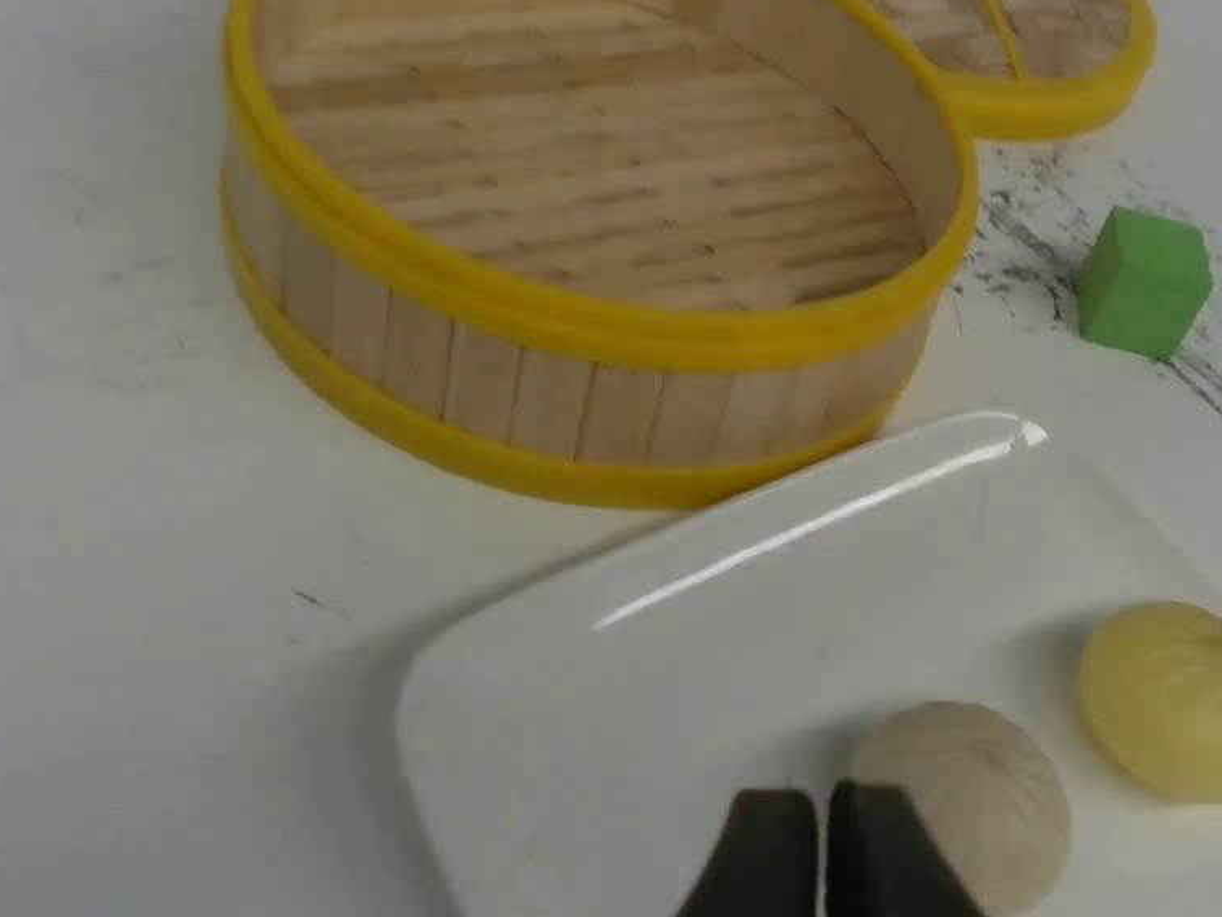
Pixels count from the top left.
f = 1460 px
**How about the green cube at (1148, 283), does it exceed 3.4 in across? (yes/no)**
No

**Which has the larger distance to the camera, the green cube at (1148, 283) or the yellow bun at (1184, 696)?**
The green cube

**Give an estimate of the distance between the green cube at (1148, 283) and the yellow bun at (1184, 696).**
~7.3 in

